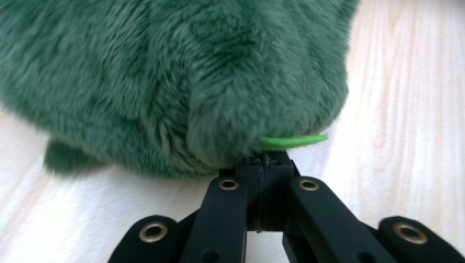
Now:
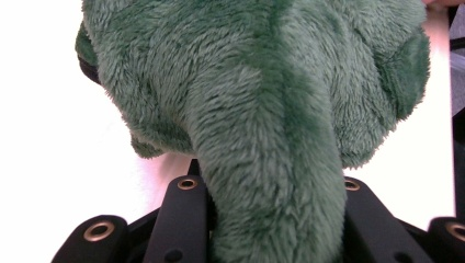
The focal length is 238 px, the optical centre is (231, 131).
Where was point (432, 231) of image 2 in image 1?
on the gripper
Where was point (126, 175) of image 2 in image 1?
out of view
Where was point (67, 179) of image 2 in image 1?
out of view
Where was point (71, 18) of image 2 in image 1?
out of view
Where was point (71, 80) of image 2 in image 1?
out of view
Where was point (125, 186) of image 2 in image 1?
out of view
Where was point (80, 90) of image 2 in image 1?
out of view
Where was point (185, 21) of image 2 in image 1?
out of view
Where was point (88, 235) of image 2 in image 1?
on the gripper
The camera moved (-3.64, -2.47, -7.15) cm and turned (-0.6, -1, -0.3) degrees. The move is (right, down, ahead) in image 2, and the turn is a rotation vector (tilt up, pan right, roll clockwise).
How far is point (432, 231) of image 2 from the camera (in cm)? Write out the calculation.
Same point in image 1: it moves with the camera, so can't triangulate
Depth by eye ≈ 6.4 cm
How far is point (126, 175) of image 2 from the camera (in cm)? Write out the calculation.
Same point in image 1: out of view, so can't triangulate
Depth by eye ≈ 17.8 cm
